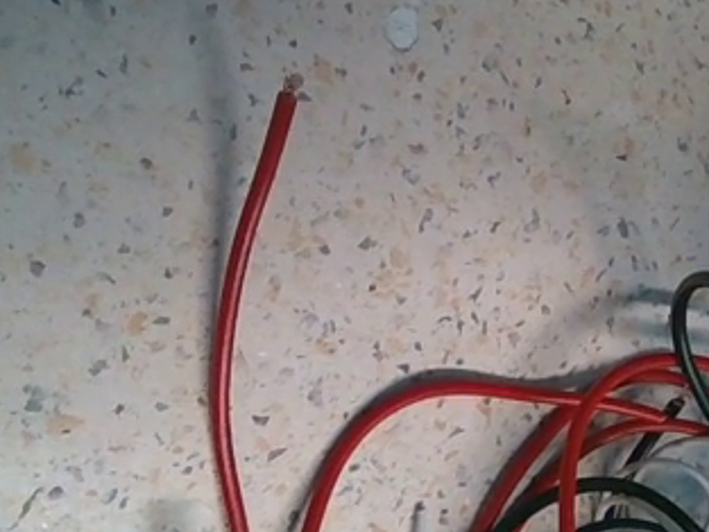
Input: The surface at <571, 324> is how far from the camera in inches?
Output: About 7.7 inches.
Input: From the surface at <315, 338>, how far is the surface at <250, 73> in inches?
Output: About 1.9 inches.
Input: For this image, determine the depth of the surface at <315, 338>. I need it in inches.
Output: About 6.4 inches.
Input: At what distance from the camera does the surface at <349, 272> appear in inches?
Output: About 6.5 inches.
Input: Depth to the surface at <161, 376>, please. I need it in inches.
Output: About 5.9 inches.
Input: Estimate the distance from the camera to the surface at <96, 481>. I need it in inches.
Output: About 5.8 inches.
Input: how far between the surface at <349, 272> and the surface at <96, 481>
I need it in inches.
Output: About 2.2 inches.
